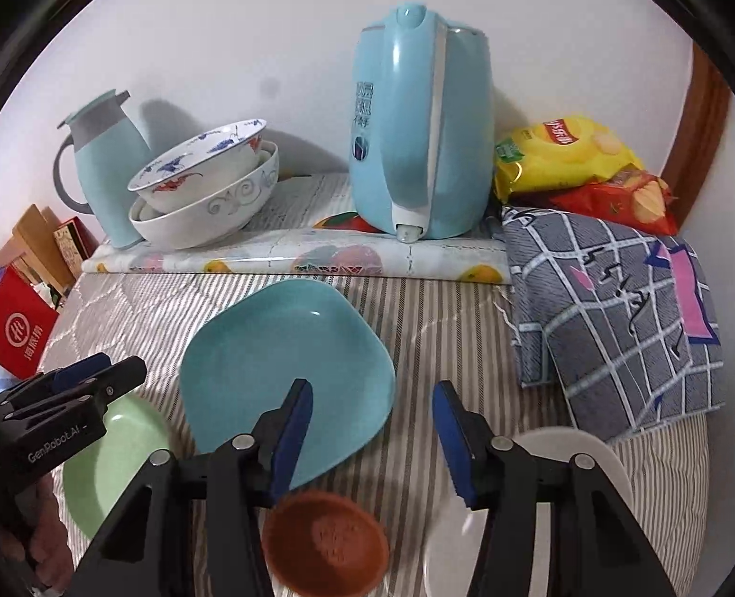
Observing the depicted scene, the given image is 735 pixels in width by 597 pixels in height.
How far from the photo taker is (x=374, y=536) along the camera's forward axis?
0.118 meters

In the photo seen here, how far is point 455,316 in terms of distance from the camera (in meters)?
0.227

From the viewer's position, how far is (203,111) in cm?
30.8

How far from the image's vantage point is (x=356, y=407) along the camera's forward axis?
0.180 m

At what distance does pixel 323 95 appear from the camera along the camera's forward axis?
0.983 feet

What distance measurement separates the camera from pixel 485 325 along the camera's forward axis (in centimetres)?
22.0

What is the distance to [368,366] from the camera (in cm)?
18.9

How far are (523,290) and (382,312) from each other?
4.40 inches

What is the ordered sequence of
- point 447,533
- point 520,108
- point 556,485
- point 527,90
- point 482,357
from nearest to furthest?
point 556,485, point 447,533, point 482,357, point 527,90, point 520,108

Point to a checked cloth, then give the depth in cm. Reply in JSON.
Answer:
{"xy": [618, 312], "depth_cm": 16.4}

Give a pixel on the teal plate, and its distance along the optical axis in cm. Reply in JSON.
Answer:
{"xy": [281, 360], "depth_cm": 20.8}

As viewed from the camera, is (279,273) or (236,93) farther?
(236,93)

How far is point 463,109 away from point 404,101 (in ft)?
0.256

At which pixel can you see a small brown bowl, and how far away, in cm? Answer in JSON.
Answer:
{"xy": [326, 545], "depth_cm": 13.0}

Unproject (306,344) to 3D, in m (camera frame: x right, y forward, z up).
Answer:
(-0.046, 0.213, -0.034)

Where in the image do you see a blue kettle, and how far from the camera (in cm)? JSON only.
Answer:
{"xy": [414, 132], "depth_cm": 14.4}

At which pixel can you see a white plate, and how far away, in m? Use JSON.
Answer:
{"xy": [551, 440], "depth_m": 0.112}

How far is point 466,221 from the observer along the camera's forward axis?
25.8 cm

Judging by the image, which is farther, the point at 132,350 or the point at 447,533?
the point at 132,350

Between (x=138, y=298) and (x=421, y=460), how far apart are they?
0.347 metres

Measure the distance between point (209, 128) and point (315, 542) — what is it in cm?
49.1

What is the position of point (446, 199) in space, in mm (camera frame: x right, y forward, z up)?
(66, 231, 84)
